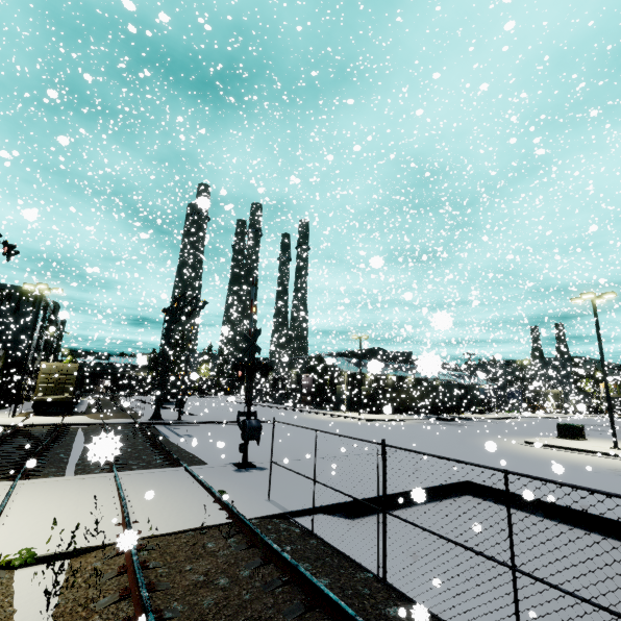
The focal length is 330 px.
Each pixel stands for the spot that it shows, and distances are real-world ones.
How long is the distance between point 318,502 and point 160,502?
3.88m

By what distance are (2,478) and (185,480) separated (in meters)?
5.48

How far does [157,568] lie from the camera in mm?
5290

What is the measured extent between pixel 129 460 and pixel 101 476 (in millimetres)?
3218

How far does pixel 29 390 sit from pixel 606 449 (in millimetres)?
74186

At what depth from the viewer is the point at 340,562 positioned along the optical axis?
5.81 metres

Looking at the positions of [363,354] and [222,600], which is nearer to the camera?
[222,600]

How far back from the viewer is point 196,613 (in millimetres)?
4264

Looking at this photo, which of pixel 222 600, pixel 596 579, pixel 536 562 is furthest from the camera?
pixel 536 562

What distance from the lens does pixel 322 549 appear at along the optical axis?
6.26 metres

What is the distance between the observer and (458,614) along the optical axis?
4176 mm

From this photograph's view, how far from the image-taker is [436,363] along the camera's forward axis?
1192 mm

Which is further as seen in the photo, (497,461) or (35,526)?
(497,461)

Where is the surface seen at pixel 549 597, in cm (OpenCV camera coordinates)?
(412, 497, 564)

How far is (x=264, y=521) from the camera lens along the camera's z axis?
734cm

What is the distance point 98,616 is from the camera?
421 centimetres

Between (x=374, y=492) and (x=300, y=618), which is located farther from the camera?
(x=374, y=492)

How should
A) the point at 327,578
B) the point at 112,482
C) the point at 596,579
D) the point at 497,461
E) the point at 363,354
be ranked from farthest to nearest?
the point at 363,354
the point at 497,461
the point at 112,482
the point at 596,579
the point at 327,578

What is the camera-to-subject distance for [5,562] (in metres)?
5.51

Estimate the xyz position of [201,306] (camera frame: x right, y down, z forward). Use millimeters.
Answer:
(-7404, -122, 22837)

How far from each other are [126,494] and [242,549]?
175 inches

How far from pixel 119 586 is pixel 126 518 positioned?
2145 millimetres

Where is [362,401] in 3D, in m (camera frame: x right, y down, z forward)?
(8.35, 14.97, 53.42)
